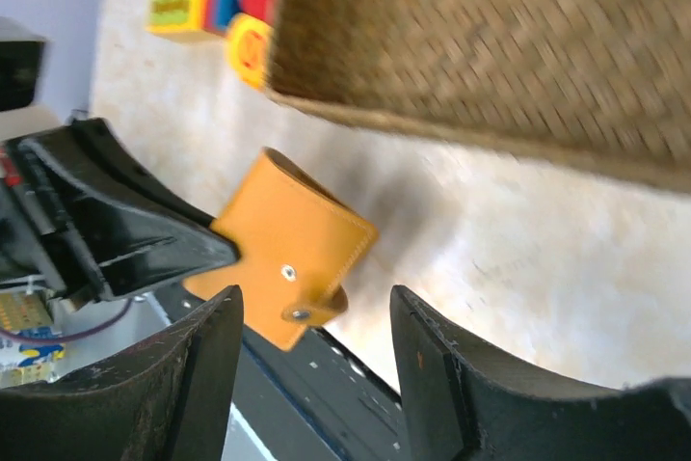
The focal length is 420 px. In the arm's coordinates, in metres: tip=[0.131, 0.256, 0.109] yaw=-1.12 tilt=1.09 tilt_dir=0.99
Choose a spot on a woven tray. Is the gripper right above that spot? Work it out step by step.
Woven tray: pixel (587, 84)
Where the gripper would land: (453, 273)
Gap right in the image ≈ 0.064 m
Gap up in the image ≈ 0.084 m
Image right, in the arm's axes = (cos(yaw), sin(yaw)) = (cos(-1.12), sin(-1.12)) = (0.436, -0.900)
Image up, in the arm's axes = (-sin(yaw), cos(yaw)) = (0.900, 0.436)
Move = gap right × image right + gap up × image up = 0.064 × (0.436, -0.900) + 0.084 × (0.900, 0.436) = (0.104, -0.021) m
Goal = tip + move = (0.131, 0.256) + (0.104, -0.021) = (0.235, 0.235) m
Length of the move = √(0.104² + (-0.021)²) = 0.106 m
Lined up (within 0.02 m)? 0.106 ≥ 0.02, so no
